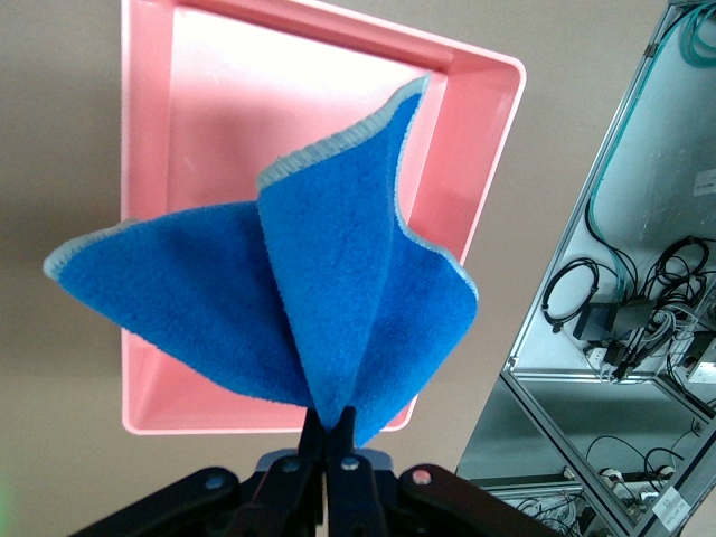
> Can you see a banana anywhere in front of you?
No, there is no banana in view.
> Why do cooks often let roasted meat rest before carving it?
Resting helps the meat hold on to more of its juices when it is cut.
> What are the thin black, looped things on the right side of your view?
Coiled cables.
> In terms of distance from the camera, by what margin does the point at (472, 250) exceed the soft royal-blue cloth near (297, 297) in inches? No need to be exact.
About 12 inches.
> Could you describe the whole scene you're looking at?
My black gripper is holding a fuzzy blue cloth by one part, over a pink plastic tray on a plain beige surface. To the right is a metal-framed structure with bundles of cables and some electronic parts inside.
